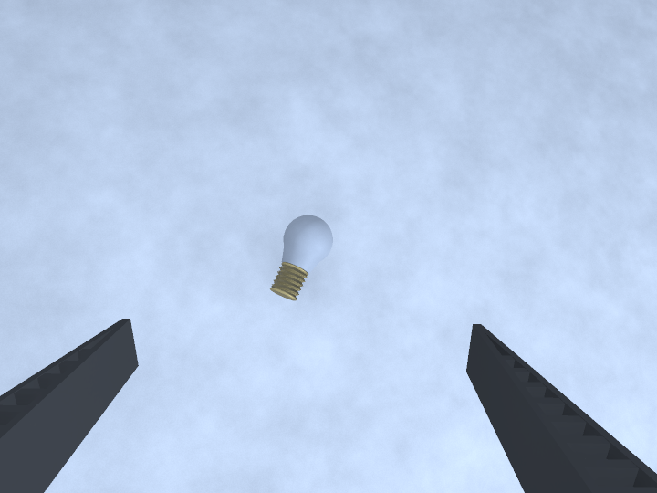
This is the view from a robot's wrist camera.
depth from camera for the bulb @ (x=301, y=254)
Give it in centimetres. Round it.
~33 centimetres.

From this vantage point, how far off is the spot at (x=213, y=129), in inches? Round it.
~15 inches.

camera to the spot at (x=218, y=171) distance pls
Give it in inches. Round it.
~15 inches.

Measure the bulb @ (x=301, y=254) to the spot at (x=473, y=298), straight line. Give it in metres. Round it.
~0.18 metres.

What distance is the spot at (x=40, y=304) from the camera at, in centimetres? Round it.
~32 centimetres.

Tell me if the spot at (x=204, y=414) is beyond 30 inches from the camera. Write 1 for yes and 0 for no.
0

